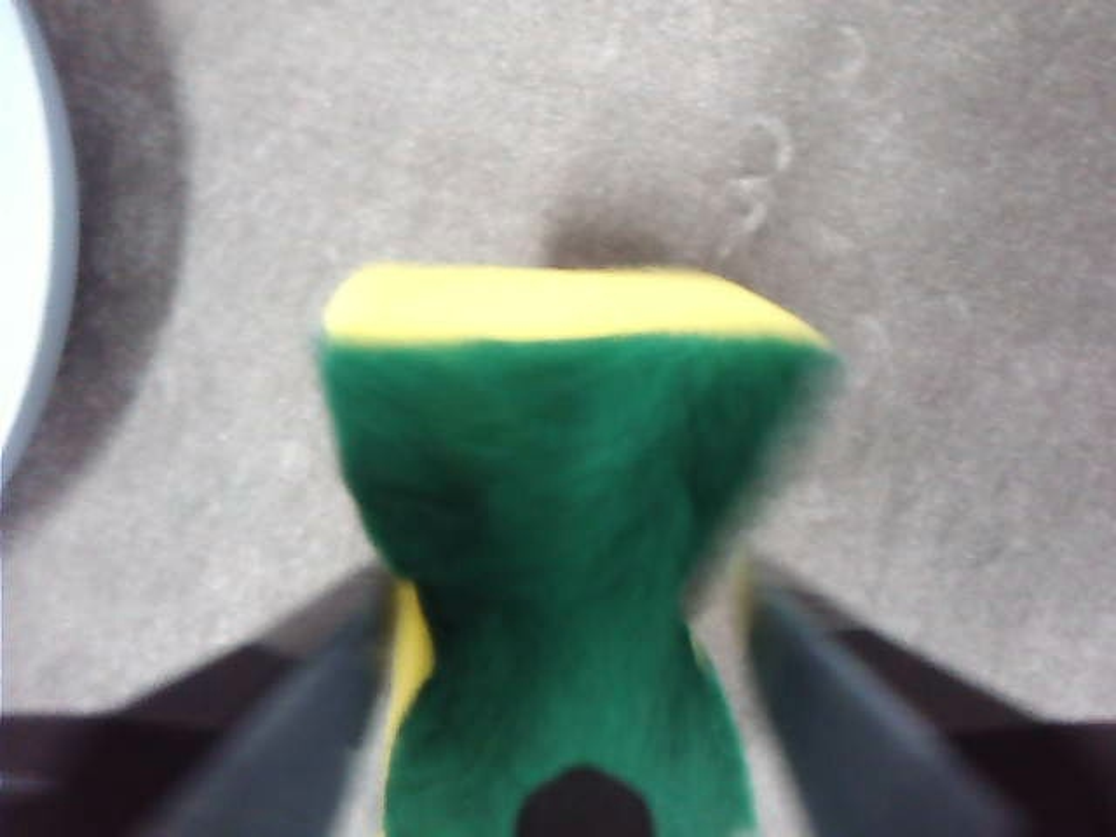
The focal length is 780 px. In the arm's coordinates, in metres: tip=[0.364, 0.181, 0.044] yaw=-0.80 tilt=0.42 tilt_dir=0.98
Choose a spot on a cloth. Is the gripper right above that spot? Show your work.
Cloth: pixel (558, 558)
Where the gripper would land: (571, 568)
Offset right in the picture ≈ -0.001 m
Offset up in the picture ≈ 0.003 m
Picture right, in the arm's axes = (cos(yaw), sin(yaw)) = (cos(-0.80), sin(-0.80)) = (0.697, -0.717)
Picture up, in the arm's axes = (-sin(yaw), cos(yaw)) = (0.717, 0.697)
Move = offset right × picture right + offset up × picture up = -0.001 × (0.697, -0.717) + 0.003 × (0.717, 0.697) = (0.001, 0.003) m
Goal = tip + move = (0.364, 0.181) + (0.001, 0.003) = (0.365, 0.184) m
Length of the move = √(0.001² + 0.003²) = 0.003 m
Lined up (within 0.02 m)? 0.003 < 0.02, so yes
